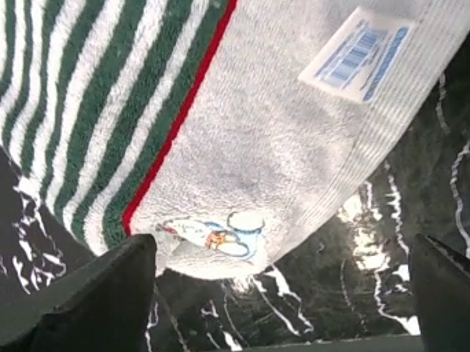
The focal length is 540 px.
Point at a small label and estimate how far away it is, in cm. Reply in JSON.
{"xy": [351, 66], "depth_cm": 21.7}
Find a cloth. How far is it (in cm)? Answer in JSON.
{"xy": [127, 4], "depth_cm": 24.0}
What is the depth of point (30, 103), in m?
0.28
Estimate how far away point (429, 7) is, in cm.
19.8
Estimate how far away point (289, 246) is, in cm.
26.0
